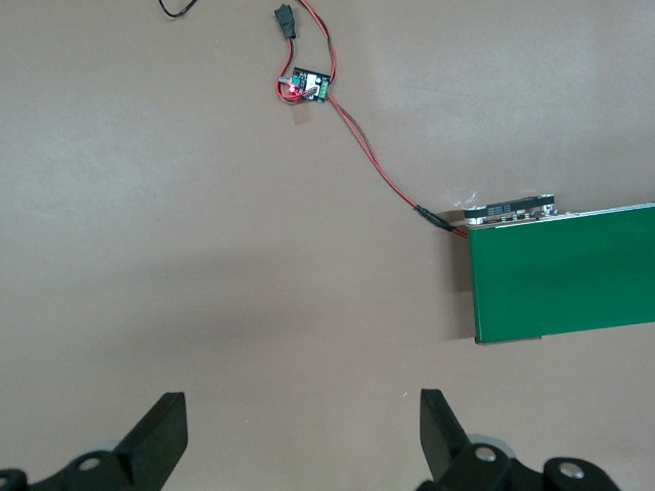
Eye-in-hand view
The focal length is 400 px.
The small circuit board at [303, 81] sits 0.448 meters from the gripper's fingertips.
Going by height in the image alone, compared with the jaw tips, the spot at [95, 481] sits lower.
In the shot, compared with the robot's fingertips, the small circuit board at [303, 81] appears higher.
